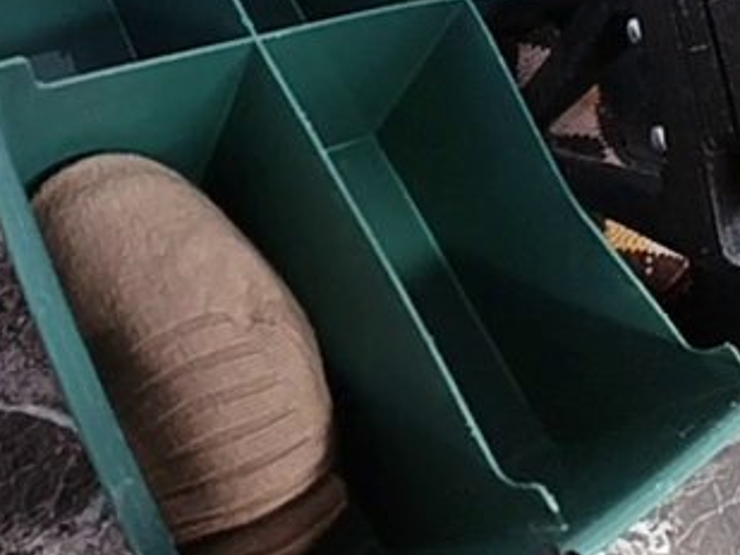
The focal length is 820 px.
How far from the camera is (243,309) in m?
0.160

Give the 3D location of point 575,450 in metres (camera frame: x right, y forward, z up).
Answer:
(0.052, 0.201, -0.044)

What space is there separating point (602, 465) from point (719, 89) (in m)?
0.081

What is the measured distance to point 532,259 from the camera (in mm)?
205

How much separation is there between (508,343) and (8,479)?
13.3 centimetres

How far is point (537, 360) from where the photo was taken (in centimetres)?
21.5

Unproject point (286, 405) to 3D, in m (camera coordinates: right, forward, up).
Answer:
(-0.016, 0.156, -0.025)

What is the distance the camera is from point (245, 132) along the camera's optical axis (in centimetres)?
17.7

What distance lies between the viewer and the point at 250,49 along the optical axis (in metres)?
0.164

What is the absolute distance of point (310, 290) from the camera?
0.175 m

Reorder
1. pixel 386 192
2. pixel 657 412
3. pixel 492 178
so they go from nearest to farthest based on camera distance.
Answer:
pixel 657 412, pixel 492 178, pixel 386 192

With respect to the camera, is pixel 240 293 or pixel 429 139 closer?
pixel 240 293

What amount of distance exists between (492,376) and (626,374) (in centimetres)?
4.5

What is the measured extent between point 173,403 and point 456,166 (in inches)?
4.18

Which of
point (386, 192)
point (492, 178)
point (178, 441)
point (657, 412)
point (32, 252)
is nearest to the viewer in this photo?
point (32, 252)

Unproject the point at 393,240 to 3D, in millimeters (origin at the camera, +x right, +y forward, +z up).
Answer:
(7, 233, 11)

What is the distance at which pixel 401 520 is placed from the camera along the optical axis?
17.8 cm

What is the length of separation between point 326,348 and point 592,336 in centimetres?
6.6

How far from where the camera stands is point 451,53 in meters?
0.204

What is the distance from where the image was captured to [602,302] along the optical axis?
0.621ft

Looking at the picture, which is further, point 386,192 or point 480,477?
point 386,192

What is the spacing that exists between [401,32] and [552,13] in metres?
0.046

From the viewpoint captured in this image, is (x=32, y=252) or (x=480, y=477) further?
(x=480, y=477)
